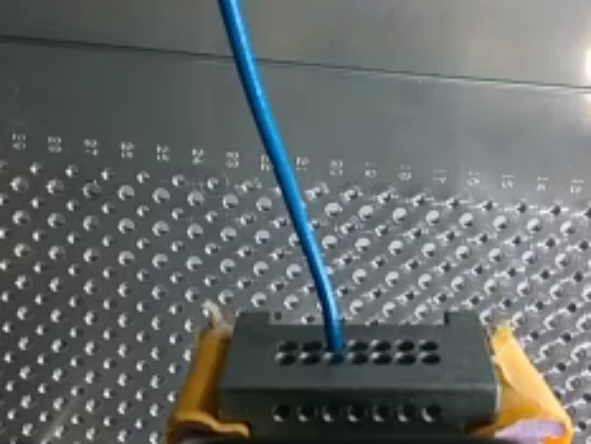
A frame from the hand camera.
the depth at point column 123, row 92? Around 43.4 centimeters
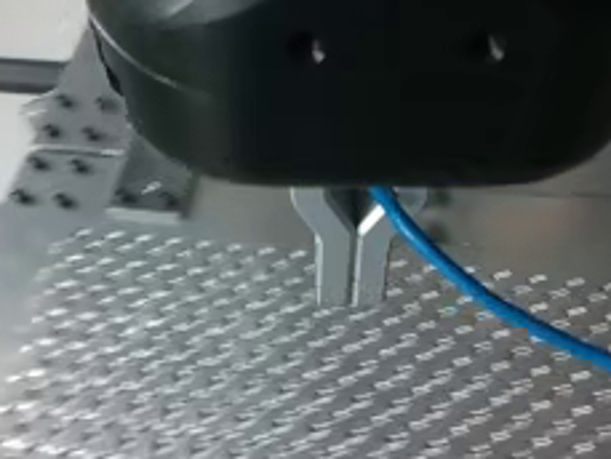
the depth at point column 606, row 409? Around 41.5 centimeters
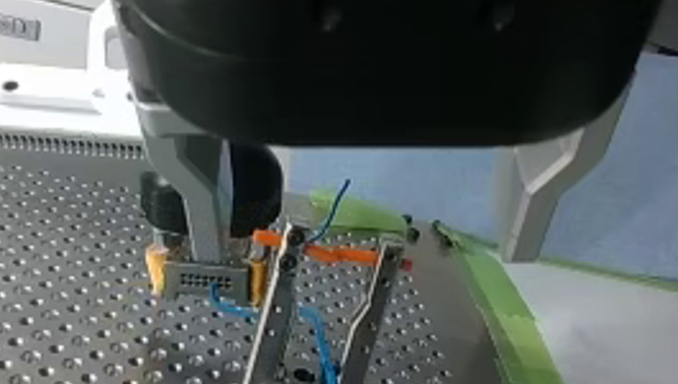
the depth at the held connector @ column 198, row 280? Around 41.4 centimeters
